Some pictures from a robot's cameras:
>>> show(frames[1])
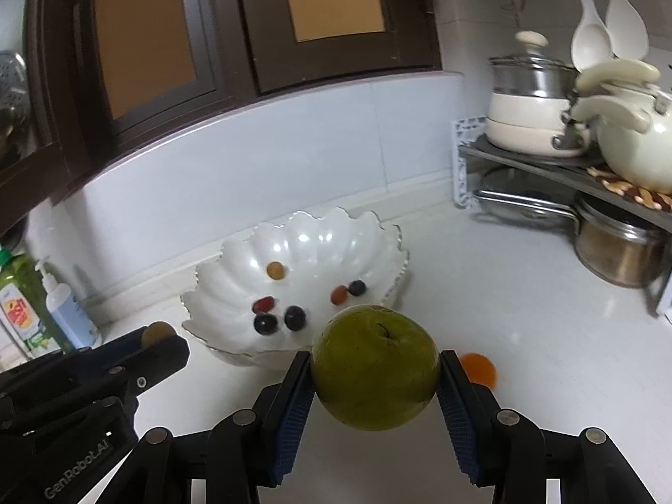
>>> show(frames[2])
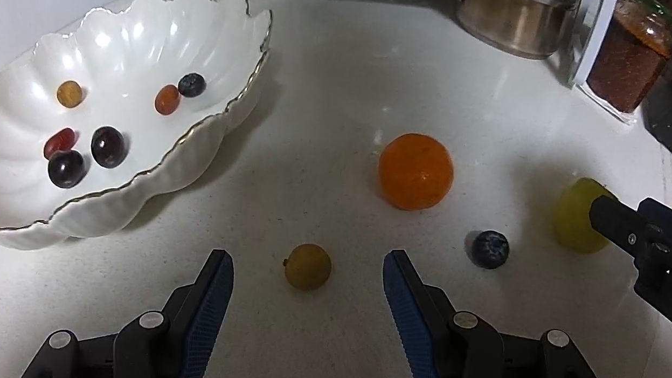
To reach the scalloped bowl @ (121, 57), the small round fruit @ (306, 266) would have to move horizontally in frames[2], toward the left.
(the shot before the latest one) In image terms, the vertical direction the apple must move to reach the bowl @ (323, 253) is up.
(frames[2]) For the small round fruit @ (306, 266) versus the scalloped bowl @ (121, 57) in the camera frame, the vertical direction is down.
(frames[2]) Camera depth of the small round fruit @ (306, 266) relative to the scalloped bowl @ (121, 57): closer.
